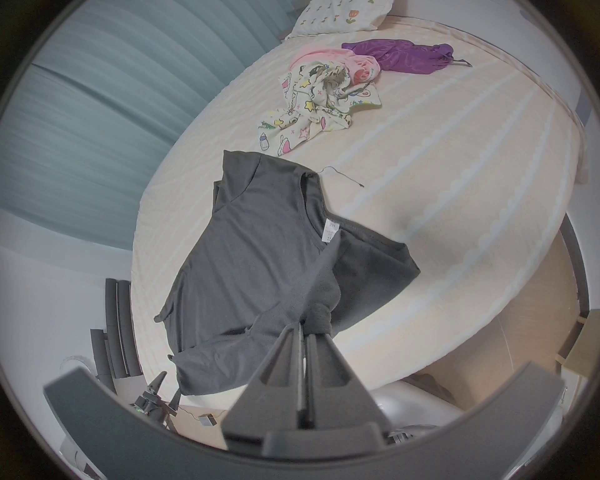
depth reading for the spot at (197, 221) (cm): 40
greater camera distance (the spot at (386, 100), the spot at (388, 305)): spot at (386, 100)
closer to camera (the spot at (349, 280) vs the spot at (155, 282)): spot at (349, 280)
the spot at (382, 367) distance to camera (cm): 16
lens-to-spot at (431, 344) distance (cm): 14
